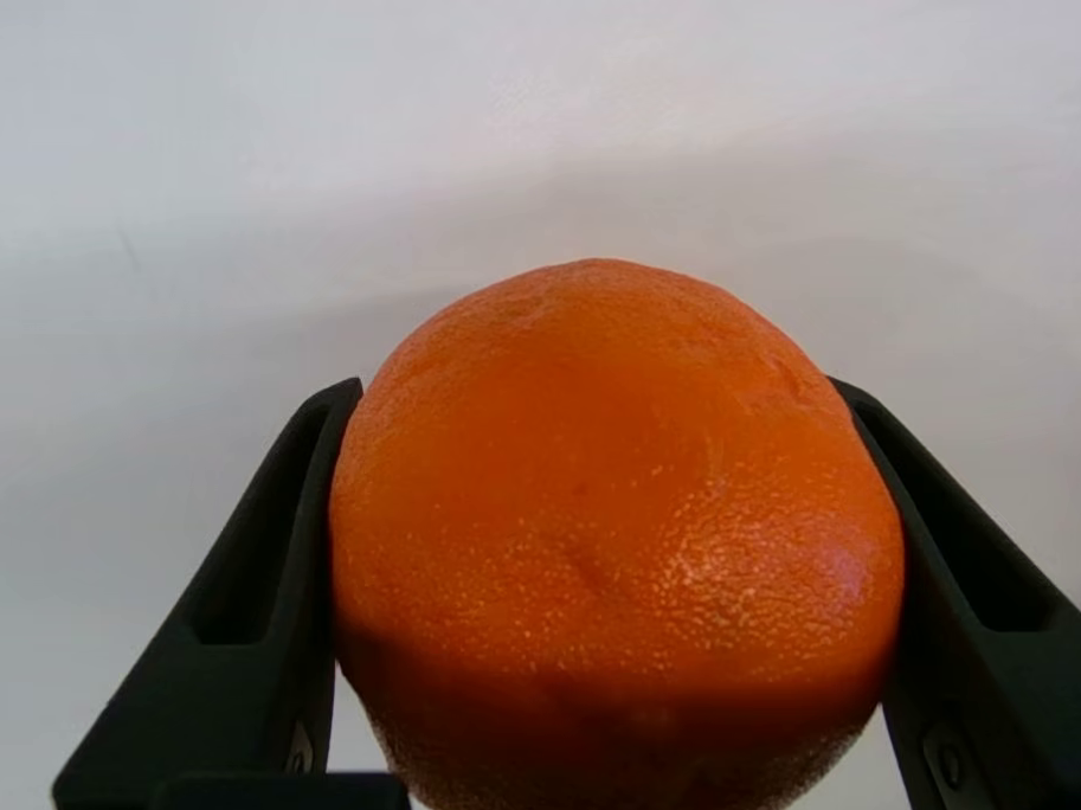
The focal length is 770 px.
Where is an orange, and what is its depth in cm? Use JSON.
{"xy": [617, 548], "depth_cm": 7.2}
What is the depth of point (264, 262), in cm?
16.5
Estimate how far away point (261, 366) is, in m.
0.172
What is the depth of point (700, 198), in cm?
16.0
